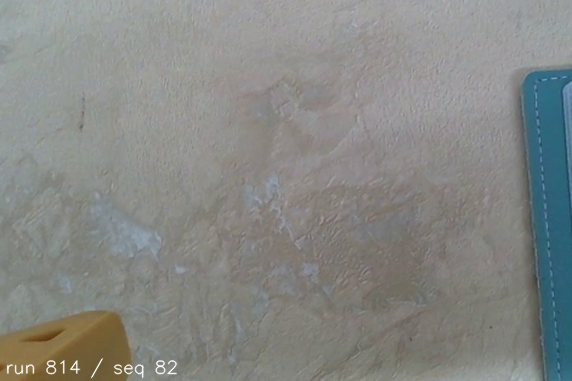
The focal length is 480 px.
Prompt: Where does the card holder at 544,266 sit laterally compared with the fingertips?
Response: right 59 mm

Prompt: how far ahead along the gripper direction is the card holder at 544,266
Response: 47 mm

